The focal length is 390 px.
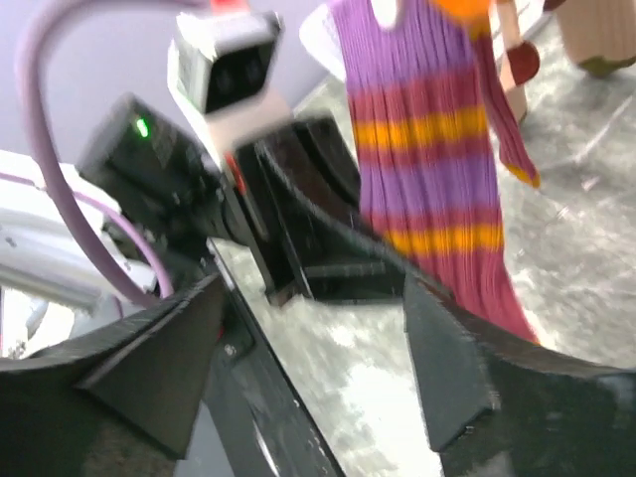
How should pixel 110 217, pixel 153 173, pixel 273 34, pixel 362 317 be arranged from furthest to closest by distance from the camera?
pixel 362 317
pixel 110 217
pixel 153 173
pixel 273 34

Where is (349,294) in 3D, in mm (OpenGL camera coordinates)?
(13, -33, -219)

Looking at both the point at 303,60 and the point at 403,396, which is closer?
the point at 403,396

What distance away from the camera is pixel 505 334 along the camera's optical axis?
0.090m

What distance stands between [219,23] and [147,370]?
0.488 ft

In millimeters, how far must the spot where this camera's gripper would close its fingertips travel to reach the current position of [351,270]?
63

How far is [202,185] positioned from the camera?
0.255 meters

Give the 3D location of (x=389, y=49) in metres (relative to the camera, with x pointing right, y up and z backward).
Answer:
(0.026, 0.077, -0.160)

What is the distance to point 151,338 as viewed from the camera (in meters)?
0.090

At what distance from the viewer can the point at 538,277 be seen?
0.415m

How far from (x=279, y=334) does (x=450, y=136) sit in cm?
43.9

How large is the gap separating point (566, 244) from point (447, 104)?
1.102 feet

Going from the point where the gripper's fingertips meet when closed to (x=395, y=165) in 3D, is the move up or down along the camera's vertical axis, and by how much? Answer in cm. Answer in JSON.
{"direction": "up", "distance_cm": 5.1}

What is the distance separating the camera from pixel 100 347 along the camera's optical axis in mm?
78

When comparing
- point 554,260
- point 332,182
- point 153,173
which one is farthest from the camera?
point 554,260

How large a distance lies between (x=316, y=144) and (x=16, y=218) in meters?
0.280

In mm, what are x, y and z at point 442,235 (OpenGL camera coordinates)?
(54, 1, -179)

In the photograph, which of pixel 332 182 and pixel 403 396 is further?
pixel 403 396

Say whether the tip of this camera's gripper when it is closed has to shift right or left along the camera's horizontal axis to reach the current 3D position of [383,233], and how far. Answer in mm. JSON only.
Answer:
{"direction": "right", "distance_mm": 34}

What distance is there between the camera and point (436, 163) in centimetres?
17.0

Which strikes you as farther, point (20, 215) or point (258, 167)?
point (20, 215)

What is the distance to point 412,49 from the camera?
155mm

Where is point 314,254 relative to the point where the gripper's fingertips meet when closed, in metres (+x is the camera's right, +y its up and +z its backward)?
(-0.001, 0.008, -0.069)

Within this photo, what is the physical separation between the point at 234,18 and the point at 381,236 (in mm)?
122

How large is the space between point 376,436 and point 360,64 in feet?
1.280

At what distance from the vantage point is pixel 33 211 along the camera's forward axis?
31.2cm

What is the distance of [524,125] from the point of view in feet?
1.658
